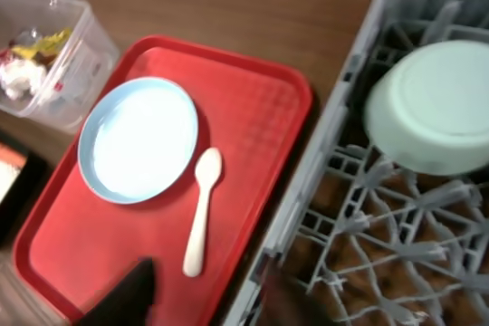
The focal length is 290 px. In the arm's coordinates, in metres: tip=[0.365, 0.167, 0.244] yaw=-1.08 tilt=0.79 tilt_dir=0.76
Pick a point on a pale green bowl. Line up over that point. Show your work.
Pale green bowl: at (441, 103)
Where the gripper would land: (267, 264)
Offset right in the picture ~ 0.153 m
Offset up in the picture ~ 0.123 m
Picture right, in the arm's axes = (cos(yaw), sin(yaw)) = (cos(-1.08), sin(-1.08)) = (0.471, -0.882)
Picture up, in the arm's axes = (-sin(yaw), cos(yaw)) = (0.882, 0.471)
Move = offset right * picture right + offset up * picture up = 0.153 * (0.471, -0.882) + 0.123 * (0.882, 0.471) = (0.181, -0.077) m
Target = tip + move = (0.365, 0.167) + (0.181, -0.077) = (0.546, 0.090) m
Length of the move = sqrt(0.181**2 + (-0.077)**2) = 0.197 m
Lined up before the move (within 0.02 m)? 0.197 >= 0.02, so no
